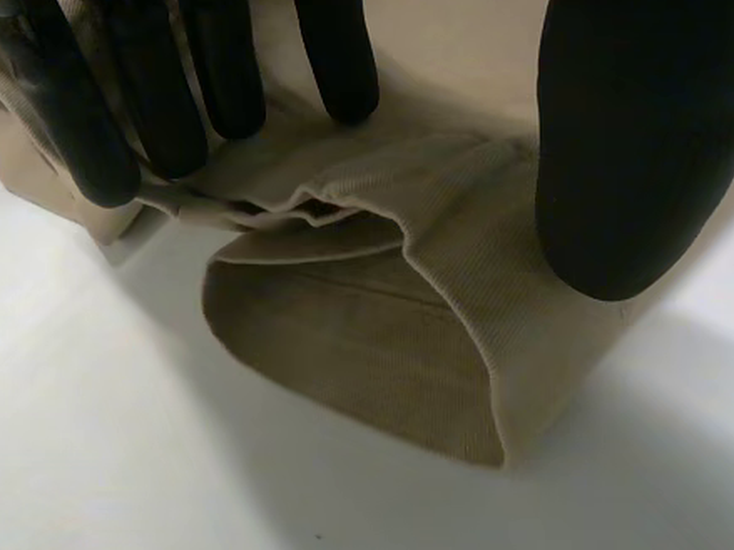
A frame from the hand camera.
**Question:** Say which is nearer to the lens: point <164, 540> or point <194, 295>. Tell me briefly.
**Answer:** Point <164, 540> is nearer.

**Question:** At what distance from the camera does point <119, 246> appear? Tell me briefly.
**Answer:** 0.228 meters, roughly.

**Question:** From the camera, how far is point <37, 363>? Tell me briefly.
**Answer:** Estimated at 0.204 meters.

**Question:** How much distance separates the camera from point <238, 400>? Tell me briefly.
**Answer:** The depth is 0.167 meters.

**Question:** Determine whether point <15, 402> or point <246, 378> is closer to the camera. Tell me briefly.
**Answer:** That would be point <246, 378>.

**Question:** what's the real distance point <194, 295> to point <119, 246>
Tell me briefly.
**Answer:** They're about 0.049 meters apart.

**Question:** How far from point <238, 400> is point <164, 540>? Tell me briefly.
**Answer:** They're about 0.037 meters apart.

